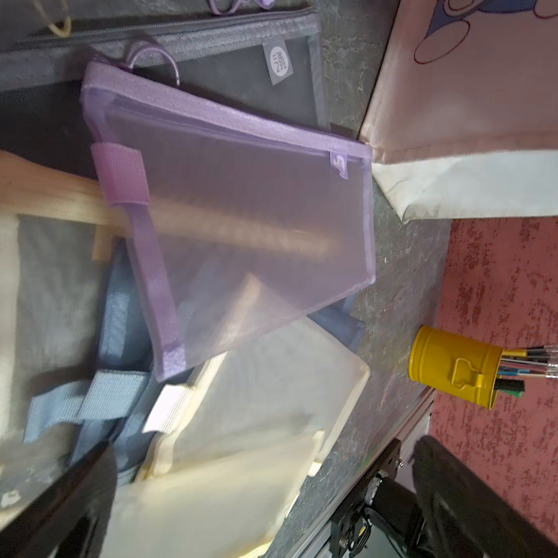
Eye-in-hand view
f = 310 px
| the purple pouch at pixel (209, 212) left or right of hand | left |
| up-down alignment to the purple pouch at pixel (209, 212), tool frame (millimetres; use signs: + is down) | -42 |
| remaining TCP advance to the purple pouch at pixel (209, 212) (millimetres) | 97 |
